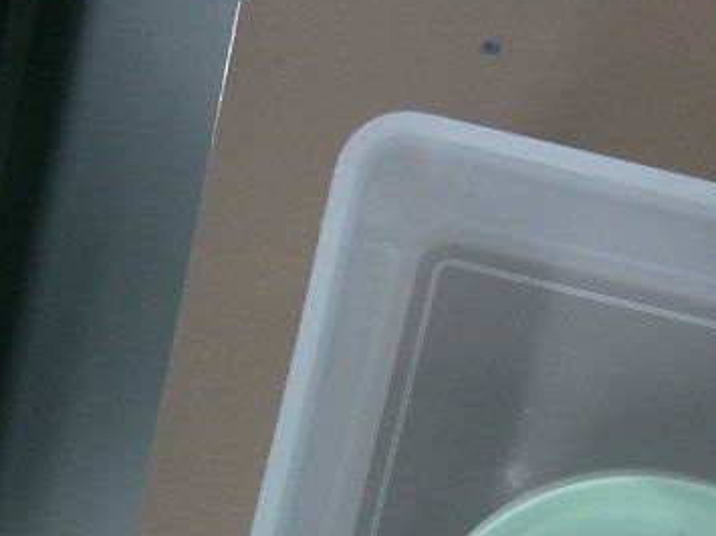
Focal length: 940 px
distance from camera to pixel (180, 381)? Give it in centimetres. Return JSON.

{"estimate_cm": 29.1}

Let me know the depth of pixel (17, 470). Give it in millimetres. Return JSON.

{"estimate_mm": 1111}

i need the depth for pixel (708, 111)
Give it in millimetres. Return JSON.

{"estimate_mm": 278}

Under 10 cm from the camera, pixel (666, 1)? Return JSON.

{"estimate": false}

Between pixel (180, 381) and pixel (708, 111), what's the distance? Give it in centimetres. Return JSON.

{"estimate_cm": 18.0}

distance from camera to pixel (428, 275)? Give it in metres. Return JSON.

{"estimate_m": 0.283}

